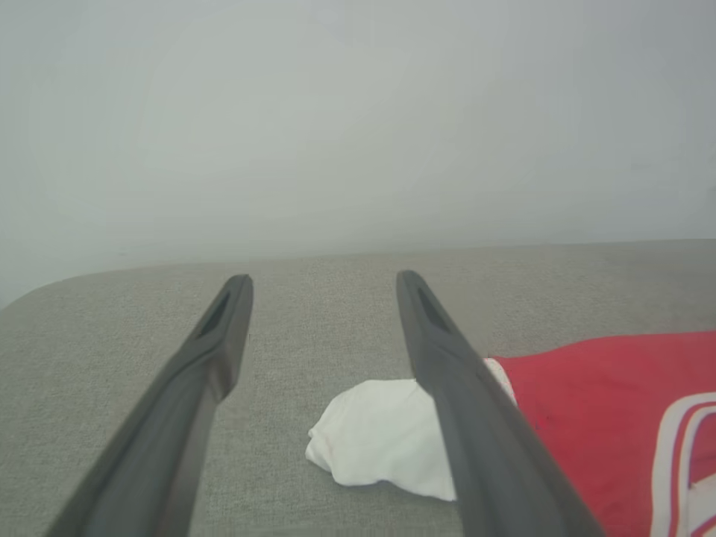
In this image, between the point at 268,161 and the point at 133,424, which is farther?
the point at 268,161

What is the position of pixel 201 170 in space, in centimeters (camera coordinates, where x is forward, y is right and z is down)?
(53.3, -23.6, -14.7)

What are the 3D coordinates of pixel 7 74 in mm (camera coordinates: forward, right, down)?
(426, -456, -253)

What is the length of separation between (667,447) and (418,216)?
0.47 metres

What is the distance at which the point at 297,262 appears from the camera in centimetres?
44.6

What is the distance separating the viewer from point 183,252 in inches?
23.40

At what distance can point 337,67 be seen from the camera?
49.6 cm

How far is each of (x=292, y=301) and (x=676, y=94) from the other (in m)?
0.72

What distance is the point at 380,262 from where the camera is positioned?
0.45m

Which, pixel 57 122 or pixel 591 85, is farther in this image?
pixel 591 85

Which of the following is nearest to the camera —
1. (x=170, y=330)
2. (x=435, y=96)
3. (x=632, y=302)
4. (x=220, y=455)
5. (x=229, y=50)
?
(x=220, y=455)

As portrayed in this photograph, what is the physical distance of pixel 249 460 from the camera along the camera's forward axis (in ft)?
0.74

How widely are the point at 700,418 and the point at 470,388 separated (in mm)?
246

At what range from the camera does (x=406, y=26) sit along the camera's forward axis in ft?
1.60

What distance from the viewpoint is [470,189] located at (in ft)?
2.04

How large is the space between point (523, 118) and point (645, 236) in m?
0.40

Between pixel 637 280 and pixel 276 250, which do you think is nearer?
pixel 637 280

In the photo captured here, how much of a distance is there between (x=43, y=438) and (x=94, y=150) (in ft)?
1.38

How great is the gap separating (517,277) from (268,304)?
27.2cm

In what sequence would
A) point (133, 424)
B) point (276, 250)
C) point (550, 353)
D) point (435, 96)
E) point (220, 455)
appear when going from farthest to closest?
point (276, 250)
point (435, 96)
point (550, 353)
point (220, 455)
point (133, 424)

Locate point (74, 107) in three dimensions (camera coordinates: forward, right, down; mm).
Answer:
(461, -385, -219)

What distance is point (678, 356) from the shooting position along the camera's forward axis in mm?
256

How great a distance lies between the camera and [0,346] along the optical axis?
1.030 feet
